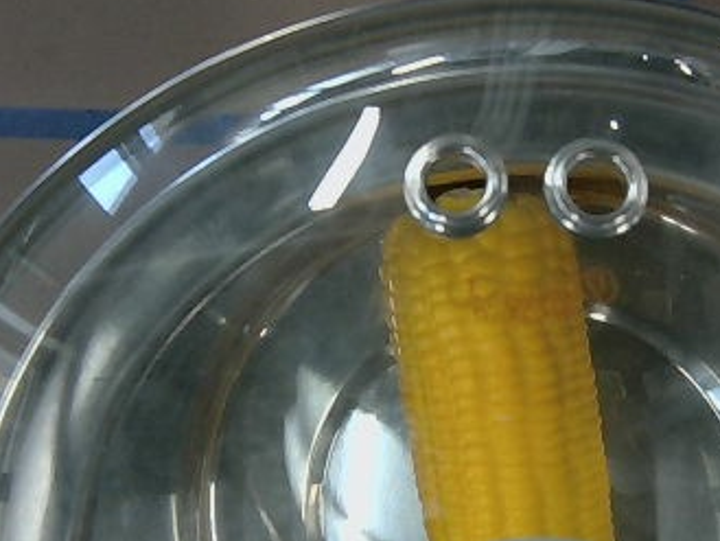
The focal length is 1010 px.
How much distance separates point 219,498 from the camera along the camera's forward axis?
0.265 metres

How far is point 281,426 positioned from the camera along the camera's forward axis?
0.891ft

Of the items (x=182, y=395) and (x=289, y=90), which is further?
(x=182, y=395)

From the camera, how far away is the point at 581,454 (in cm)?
23.3

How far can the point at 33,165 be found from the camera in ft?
1.166

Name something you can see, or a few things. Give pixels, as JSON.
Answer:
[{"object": "vent rings", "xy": [458, 182]}]

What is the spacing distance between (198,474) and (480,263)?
0.092 metres

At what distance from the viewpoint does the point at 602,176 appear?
208 mm

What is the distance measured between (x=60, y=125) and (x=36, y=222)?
16.7 cm

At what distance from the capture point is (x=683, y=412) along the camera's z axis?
27.4cm

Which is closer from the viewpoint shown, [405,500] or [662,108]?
[662,108]

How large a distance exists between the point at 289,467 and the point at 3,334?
102 millimetres

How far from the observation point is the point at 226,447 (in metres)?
0.262

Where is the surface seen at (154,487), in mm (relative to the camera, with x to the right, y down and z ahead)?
(-48, 51, 242)

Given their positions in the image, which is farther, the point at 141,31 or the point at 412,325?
the point at 141,31

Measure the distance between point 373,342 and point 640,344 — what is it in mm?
74

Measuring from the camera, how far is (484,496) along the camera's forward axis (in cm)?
23.0

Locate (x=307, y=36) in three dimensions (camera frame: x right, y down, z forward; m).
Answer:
(-0.010, -0.045, 0.200)
